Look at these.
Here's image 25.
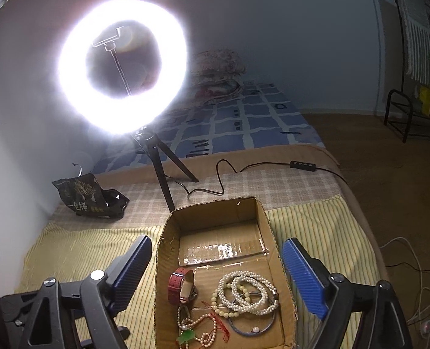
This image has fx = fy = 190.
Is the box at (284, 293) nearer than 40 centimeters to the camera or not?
yes
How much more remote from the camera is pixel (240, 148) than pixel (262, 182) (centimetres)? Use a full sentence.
The depth gap between pixel (262, 182) and the farther pixel (240, 148) is 17.3 centimeters.
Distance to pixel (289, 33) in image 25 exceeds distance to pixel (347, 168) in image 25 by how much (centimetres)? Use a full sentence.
Pixel (289, 33) in image 25 is more remote from the camera than pixel (347, 168) in image 25 by 20.1 centimeters.
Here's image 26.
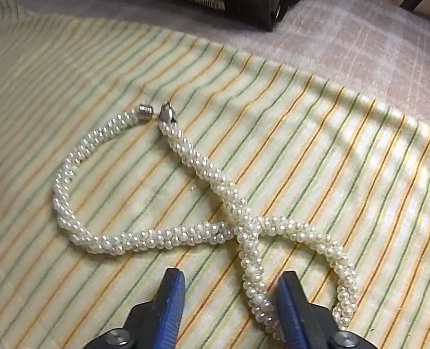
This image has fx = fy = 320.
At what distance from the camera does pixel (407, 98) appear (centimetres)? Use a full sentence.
The distance between the lens and pixel (407, 98) is 17.3 centimeters.
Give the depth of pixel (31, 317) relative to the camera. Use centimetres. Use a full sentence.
The distance from the camera to pixel (31, 317) is 11.7 centimeters.
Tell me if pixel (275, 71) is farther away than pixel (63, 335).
yes
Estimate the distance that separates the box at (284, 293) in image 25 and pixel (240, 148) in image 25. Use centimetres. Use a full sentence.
As the crow flies, the box at (284, 293) in image 25 to pixel (240, 148) in image 25 is 48.1 centimeters.
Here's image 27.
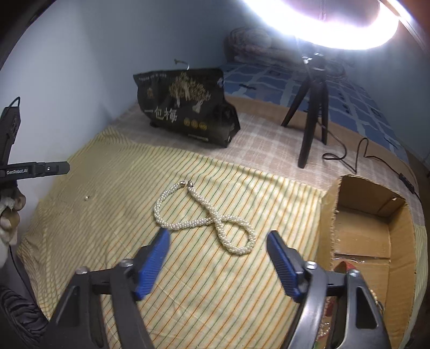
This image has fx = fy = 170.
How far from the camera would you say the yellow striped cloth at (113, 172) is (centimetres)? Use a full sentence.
Seen from the camera, the yellow striped cloth at (113, 172) lies at a depth of 28.9 centimeters.
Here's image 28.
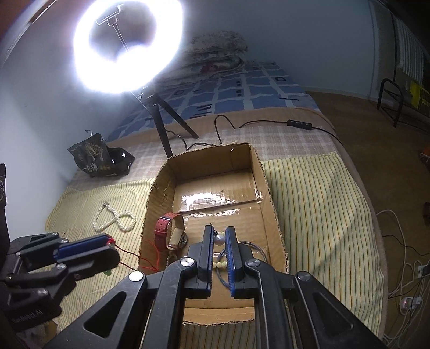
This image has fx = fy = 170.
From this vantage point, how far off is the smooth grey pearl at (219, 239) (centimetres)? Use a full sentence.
The z-distance from the camera to the smooth grey pearl at (219, 239) is 12.6 centimeters.
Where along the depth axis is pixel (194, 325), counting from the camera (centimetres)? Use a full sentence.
Along the camera's viewing axis, pixel (194, 325) is 16.7 centimeters out.
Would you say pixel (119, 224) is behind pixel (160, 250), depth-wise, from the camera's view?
yes
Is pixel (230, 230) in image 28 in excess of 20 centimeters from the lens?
no
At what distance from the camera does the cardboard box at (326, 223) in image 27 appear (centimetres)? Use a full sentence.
The camera is separated from the cardboard box at (326, 223) in image 27 by 15.9 centimeters.
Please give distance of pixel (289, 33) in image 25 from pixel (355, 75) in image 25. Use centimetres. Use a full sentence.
Taking depth into account, pixel (289, 33) in image 25 and pixel (355, 75) in image 25 are 73.4 centimeters apart.
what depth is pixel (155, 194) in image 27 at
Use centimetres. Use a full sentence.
The depth at pixel (155, 194) in image 27 is 25.1 centimeters.
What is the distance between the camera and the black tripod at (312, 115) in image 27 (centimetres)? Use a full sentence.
In camera coordinates, the black tripod at (312, 115) in image 27 has a depth of 22.4 centimeters.
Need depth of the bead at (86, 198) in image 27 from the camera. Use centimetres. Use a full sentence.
The camera sees the bead at (86, 198) in image 27 at a depth of 25.7 centimeters.
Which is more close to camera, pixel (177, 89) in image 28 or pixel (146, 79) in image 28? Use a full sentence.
Of pixel (146, 79) in image 28 and pixel (177, 89) in image 28, the one nearer the lens is pixel (146, 79) in image 28.
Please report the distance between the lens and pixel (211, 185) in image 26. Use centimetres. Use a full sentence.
Looking through the camera, pixel (211, 185) in image 26 is about 14.2 centimeters away.
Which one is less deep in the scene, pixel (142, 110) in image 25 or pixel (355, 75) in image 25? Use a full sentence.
Between pixel (142, 110) in image 25 and pixel (355, 75) in image 25, the lens is nearest to pixel (142, 110) in image 25.
